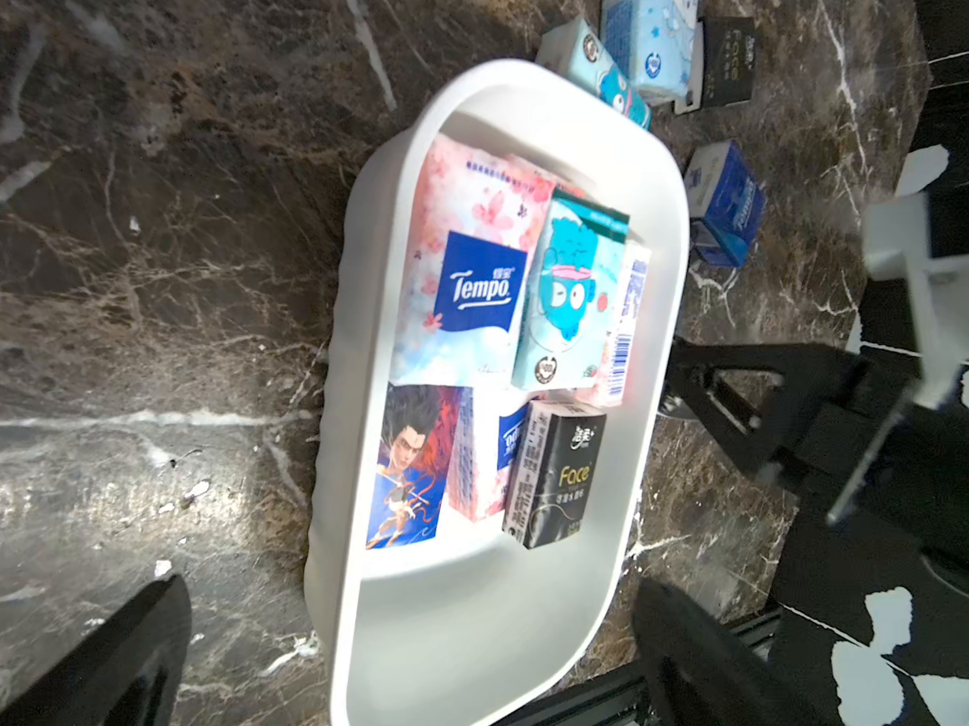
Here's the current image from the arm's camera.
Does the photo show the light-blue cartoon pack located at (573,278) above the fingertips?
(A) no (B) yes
B

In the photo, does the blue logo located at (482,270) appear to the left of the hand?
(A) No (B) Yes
A

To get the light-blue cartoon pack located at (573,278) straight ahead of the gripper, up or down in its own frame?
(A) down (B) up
B

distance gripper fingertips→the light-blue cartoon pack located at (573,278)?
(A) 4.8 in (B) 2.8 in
A

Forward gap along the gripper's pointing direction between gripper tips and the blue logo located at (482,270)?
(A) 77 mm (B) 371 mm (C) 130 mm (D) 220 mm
A

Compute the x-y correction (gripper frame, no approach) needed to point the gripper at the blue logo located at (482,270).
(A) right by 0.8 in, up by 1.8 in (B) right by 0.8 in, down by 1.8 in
A

